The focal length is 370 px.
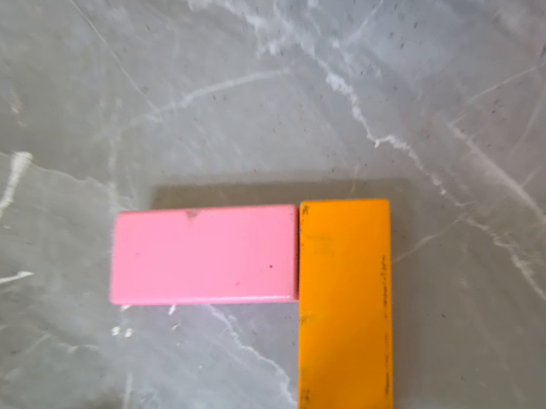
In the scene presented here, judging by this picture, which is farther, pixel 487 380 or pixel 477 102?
pixel 477 102

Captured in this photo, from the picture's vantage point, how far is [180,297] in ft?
0.409

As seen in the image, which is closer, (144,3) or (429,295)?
(429,295)

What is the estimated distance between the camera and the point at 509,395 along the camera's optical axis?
9.8 centimetres

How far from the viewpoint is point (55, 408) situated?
0.145 m

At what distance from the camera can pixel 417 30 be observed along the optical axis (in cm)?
13.8

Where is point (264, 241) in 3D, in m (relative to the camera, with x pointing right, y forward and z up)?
(-0.002, 0.120, -0.011)

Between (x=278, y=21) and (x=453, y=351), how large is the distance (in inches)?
5.14

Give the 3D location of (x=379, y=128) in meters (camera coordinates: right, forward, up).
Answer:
(0.039, 0.133, 0.025)

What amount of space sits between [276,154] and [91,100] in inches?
3.07

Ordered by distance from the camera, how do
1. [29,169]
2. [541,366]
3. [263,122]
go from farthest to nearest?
[29,169]
[263,122]
[541,366]

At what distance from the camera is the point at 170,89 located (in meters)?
0.163

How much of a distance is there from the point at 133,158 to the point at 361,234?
0.311 feet

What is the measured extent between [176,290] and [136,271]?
1.5cm

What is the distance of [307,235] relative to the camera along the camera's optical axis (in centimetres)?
11.5

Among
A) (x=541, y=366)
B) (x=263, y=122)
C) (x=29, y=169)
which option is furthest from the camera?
(x=29, y=169)

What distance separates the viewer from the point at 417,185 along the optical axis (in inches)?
4.86

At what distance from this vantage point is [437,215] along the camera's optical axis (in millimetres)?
119

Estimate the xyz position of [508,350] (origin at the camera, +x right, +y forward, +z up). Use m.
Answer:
(0.073, 0.101, -0.043)

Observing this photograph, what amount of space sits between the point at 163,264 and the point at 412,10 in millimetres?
122

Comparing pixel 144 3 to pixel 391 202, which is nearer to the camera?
pixel 391 202

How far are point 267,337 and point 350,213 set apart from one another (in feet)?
0.164

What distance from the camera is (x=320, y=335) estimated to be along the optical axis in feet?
0.347
